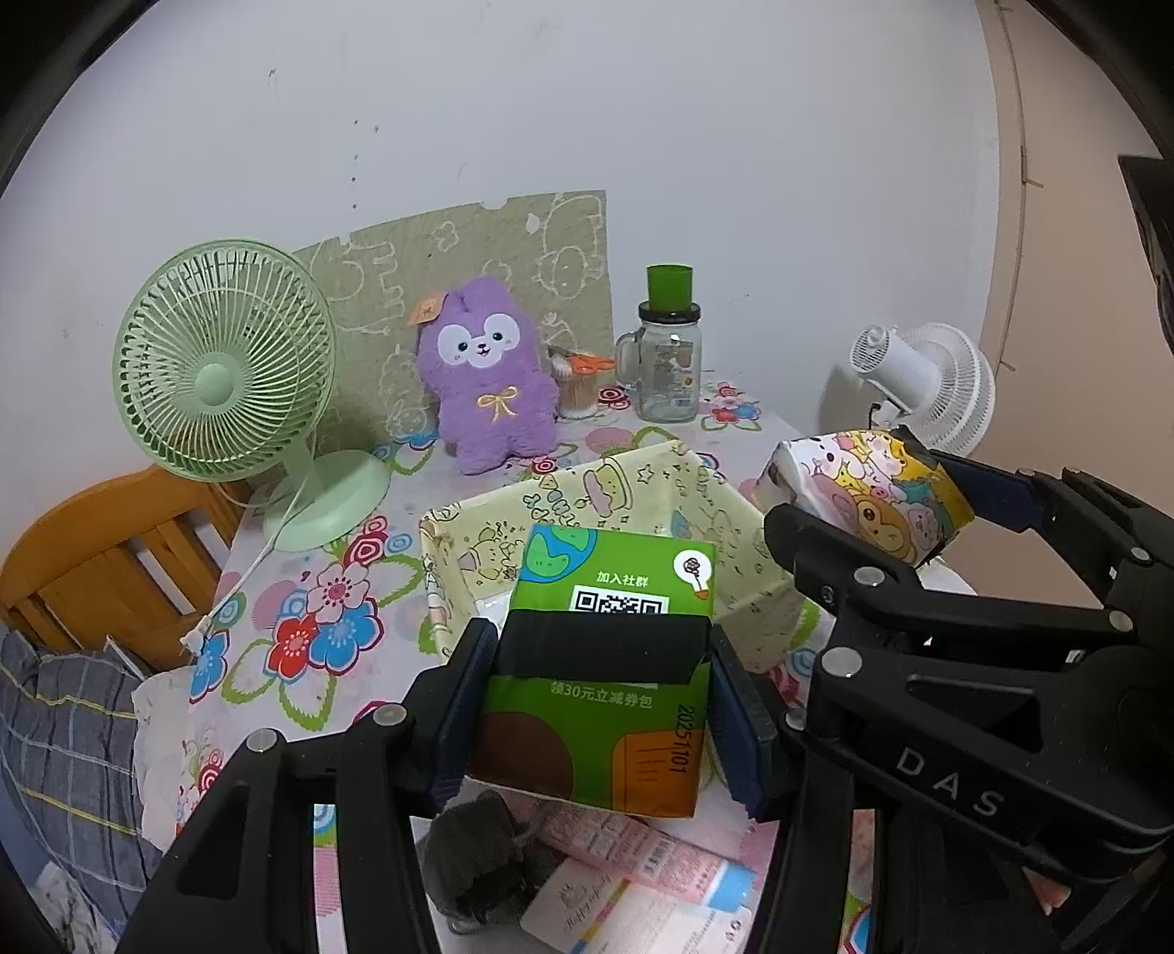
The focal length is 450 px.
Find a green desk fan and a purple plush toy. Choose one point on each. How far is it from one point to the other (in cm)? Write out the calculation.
Green desk fan: at (226, 339), depth ≈ 23.9 cm
Purple plush toy: at (478, 349), depth ≈ 45.1 cm
Gap across the image ≈ 16.3 cm
Depth gap = 45.1 - 23.9 = 21.2 cm
Total distance = √(gap across the image² + depth gap²) = √(16.3² + 21.2²) = 26.7 cm
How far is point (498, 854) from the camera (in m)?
0.17
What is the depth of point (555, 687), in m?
0.10
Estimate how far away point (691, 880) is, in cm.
16.3
